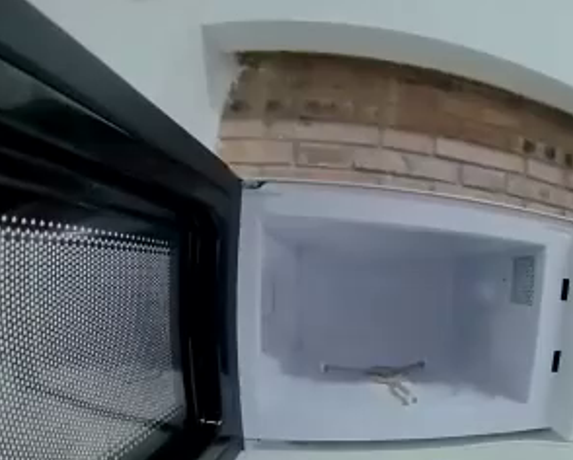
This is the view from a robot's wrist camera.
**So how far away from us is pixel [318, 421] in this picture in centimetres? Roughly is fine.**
24 cm.

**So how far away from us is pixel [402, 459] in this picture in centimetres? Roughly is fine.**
20 cm.

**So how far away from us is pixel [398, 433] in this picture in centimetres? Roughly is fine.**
22 cm.

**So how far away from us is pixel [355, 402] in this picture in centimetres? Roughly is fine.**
27 cm.

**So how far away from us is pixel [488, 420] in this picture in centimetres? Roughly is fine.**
20 cm.

